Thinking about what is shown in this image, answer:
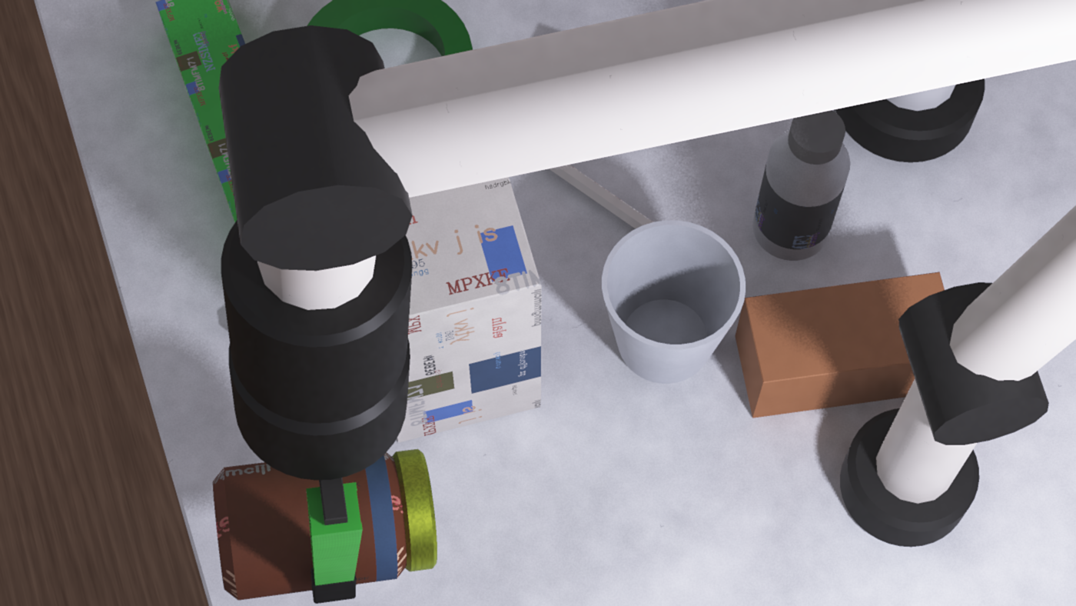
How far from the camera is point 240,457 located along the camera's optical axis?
3.291 ft

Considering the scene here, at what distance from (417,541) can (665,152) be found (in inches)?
14.01

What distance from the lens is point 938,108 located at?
1063 millimetres

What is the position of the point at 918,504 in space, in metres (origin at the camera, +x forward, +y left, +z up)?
(0.954, -0.208, -0.110)

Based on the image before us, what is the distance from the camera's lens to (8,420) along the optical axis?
1.989 meters

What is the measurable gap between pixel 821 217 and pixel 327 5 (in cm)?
34.3

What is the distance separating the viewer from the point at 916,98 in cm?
105.0

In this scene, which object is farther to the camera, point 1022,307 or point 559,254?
point 559,254

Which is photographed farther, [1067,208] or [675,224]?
[1067,208]

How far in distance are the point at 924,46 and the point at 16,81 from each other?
5.982 ft

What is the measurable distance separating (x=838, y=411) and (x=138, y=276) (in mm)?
425

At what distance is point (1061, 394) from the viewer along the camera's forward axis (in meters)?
1.020

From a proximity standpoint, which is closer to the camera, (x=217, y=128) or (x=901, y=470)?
(x=901, y=470)

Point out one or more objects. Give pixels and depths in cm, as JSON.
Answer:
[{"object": "bottle", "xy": [802, 187], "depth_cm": 98.2}, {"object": "cup", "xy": [671, 298], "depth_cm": 104.0}]

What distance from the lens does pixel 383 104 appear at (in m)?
0.553

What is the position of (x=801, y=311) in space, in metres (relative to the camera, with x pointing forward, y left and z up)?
(0.984, -0.148, -0.005)

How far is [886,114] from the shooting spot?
106.1 centimetres

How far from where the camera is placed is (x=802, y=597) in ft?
3.175
